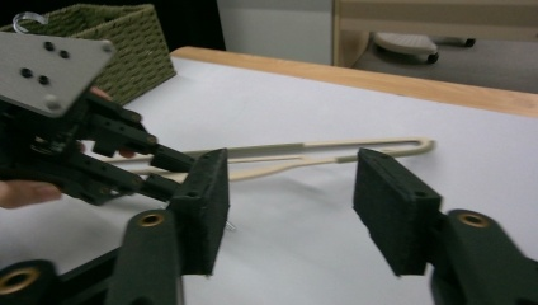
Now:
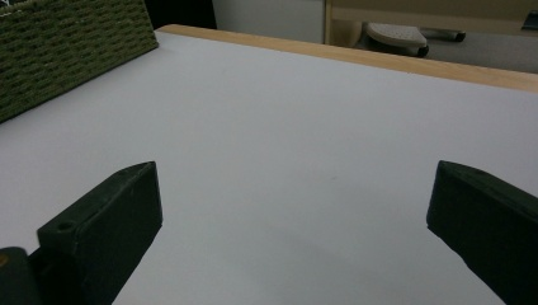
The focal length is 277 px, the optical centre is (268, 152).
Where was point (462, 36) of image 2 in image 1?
[472, 41]
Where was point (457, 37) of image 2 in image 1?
[467, 42]
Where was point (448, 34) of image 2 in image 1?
[458, 40]
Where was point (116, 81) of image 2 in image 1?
hidden
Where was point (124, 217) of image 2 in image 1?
on the gripper
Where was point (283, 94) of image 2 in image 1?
[310, 130]
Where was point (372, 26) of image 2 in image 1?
[380, 34]
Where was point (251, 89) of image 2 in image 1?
[277, 124]
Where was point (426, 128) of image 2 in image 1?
[467, 170]
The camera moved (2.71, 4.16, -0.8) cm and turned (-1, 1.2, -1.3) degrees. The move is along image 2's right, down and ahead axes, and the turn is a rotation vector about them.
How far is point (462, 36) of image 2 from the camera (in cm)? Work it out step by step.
Match in image 1: (472, 41)
Lens distortion: small
Corrected for the turn = (472, 41) rotated by (1, -1.2, 1.3) degrees = (467, 42)
Parallax in y = 42 − 36 = 6 px, too small to triangulate
Estimated depth ≈ 175.4 cm
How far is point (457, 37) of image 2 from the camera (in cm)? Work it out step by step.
Match in image 1: (467, 42)
Lens distortion: small
Corrected for the turn = (467, 42) rotated by (1, -1.2, 1.3) degrees = (462, 42)
Parallax in x = 462 − 457 = 5 px, too small to triangulate
Estimated depth ≈ 175.1 cm
